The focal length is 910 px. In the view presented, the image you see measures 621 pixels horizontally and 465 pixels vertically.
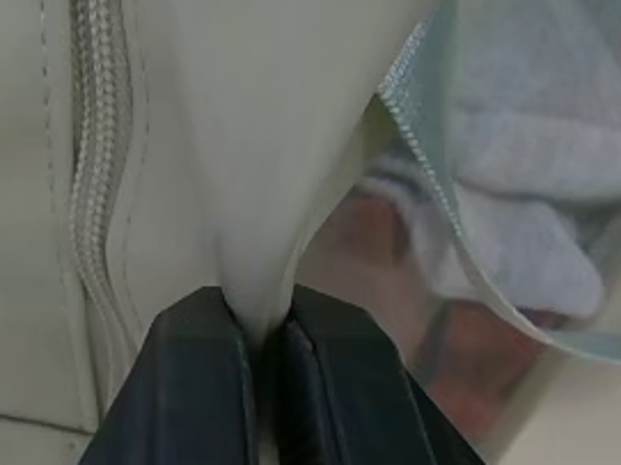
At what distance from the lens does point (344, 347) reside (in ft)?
0.262

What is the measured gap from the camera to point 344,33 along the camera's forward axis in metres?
0.094

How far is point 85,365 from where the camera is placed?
5.14 inches

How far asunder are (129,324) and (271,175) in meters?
0.039

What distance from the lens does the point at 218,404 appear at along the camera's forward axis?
0.069 metres

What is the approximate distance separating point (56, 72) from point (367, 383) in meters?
0.058

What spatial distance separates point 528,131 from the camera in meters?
0.200

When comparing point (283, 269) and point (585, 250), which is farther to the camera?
point (585, 250)

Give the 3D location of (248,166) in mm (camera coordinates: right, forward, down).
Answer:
(-6, 93, -7)

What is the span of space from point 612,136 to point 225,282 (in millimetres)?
143

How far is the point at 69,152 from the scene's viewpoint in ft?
0.367

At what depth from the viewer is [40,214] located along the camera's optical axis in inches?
4.65

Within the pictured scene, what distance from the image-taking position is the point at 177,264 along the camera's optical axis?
0.359 feet

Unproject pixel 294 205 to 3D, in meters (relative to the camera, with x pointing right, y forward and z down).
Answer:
(-0.002, 0.090, -0.003)

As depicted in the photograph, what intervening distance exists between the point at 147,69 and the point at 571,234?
130mm

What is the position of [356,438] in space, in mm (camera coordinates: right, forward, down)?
(3, 70, 16)

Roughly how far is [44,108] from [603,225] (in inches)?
5.70

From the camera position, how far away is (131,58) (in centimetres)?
10.4

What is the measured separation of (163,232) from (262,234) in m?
0.023
